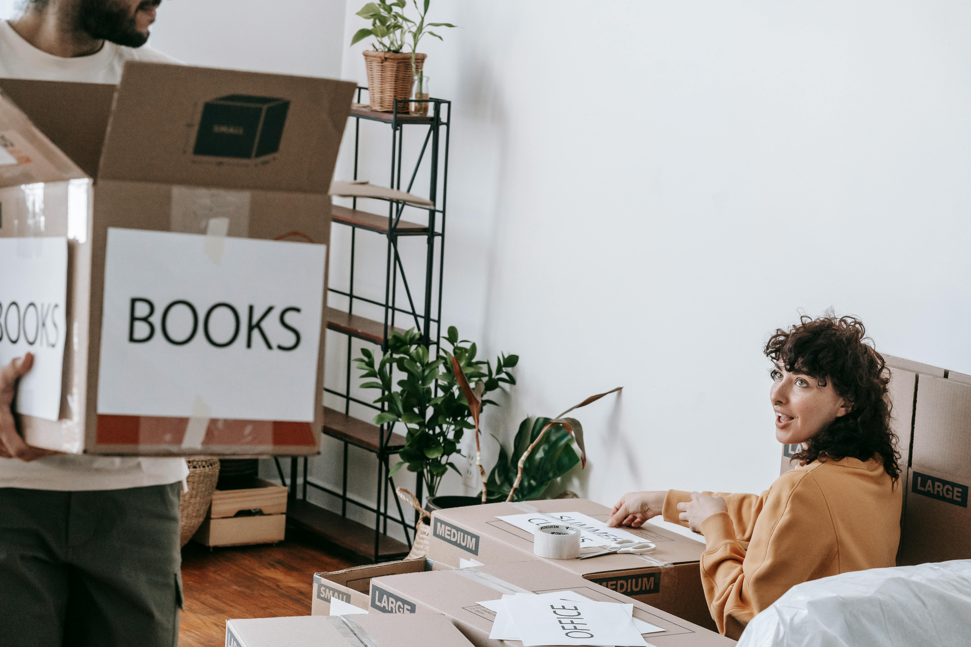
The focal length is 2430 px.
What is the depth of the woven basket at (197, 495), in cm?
809.8
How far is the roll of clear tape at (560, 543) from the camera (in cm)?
464.5
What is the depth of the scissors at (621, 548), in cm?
491.1
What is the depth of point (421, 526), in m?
6.900
